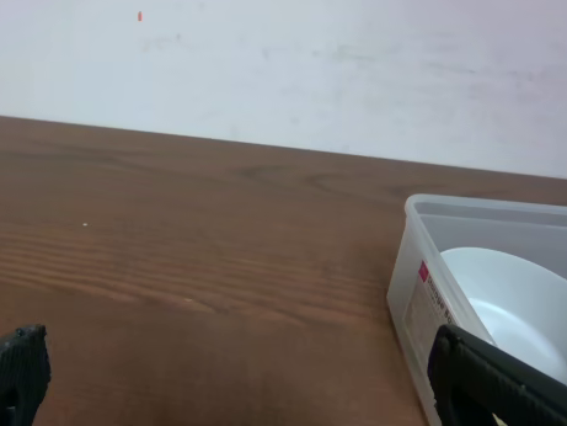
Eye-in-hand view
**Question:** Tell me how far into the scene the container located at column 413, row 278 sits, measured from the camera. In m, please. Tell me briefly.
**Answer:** 0.280 m or so.

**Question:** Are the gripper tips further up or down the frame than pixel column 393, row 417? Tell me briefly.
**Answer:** The gripper tips are further up in the frame.

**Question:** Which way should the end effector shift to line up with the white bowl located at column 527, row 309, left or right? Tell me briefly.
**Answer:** right

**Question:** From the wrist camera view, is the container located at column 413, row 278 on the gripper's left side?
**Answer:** No.

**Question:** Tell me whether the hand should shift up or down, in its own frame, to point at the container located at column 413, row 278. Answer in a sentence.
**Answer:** To aim directly at the container located at column 413, row 278, the end effector must shift, in its own frame, down.

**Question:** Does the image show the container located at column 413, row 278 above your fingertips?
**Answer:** Yes.

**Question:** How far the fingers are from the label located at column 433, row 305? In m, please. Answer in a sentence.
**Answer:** It measures 0.194 m.

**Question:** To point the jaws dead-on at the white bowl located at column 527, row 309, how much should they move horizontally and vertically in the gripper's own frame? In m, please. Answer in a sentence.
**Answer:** The gripper should go 0.217 m right and 0.127 m down.

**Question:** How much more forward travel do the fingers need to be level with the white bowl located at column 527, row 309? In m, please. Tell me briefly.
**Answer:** 0.159 m forward.

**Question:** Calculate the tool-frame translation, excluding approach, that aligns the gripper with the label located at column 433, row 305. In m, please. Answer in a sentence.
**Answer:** The alignment correction needed for the label located at column 433, row 305 in gripper coordinates is 0.122 m right and 0.090 m down.

